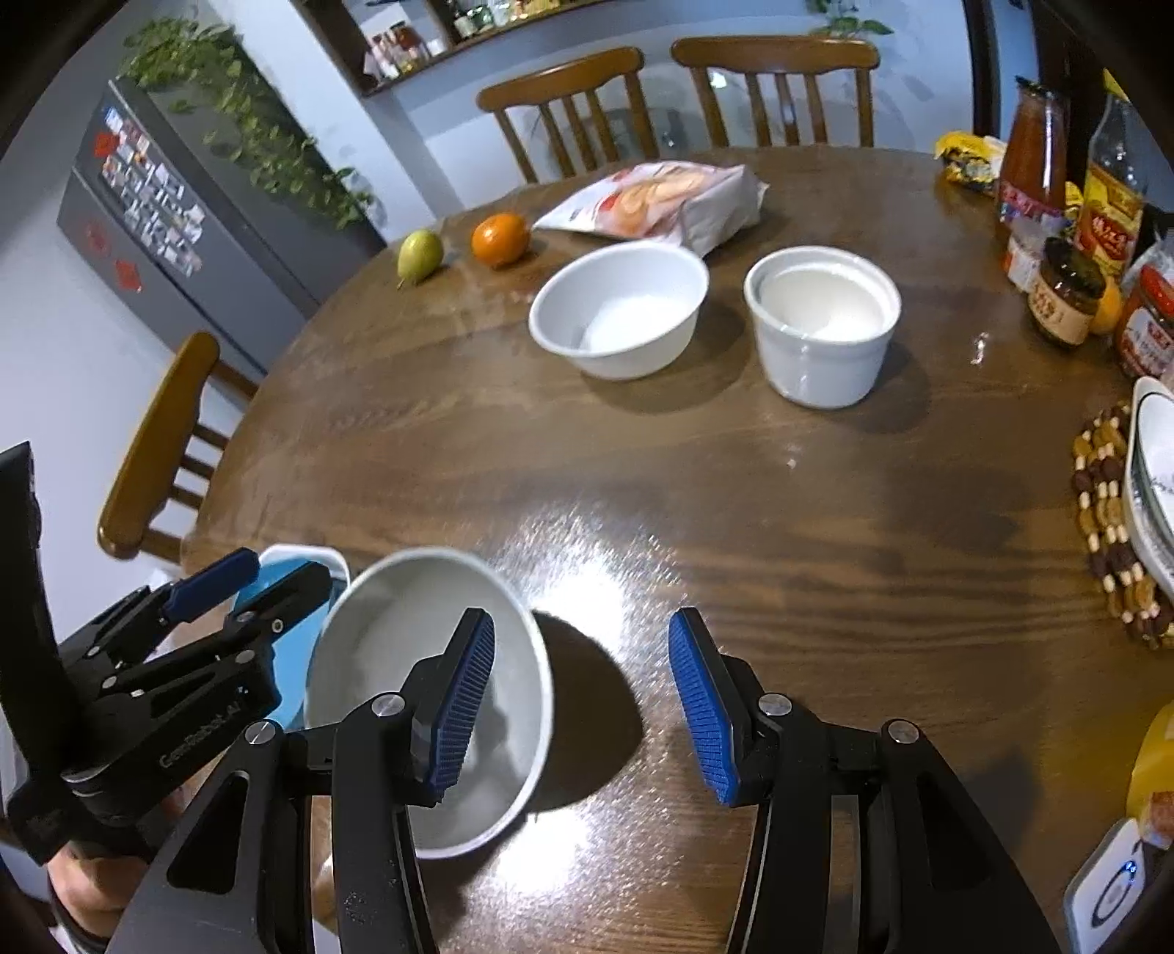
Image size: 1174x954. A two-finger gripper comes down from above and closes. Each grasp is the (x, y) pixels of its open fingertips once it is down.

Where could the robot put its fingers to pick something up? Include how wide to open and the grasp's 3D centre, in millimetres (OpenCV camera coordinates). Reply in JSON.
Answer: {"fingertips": [[743, 313], [874, 390]], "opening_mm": 90, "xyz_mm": [119, -83, 211]}

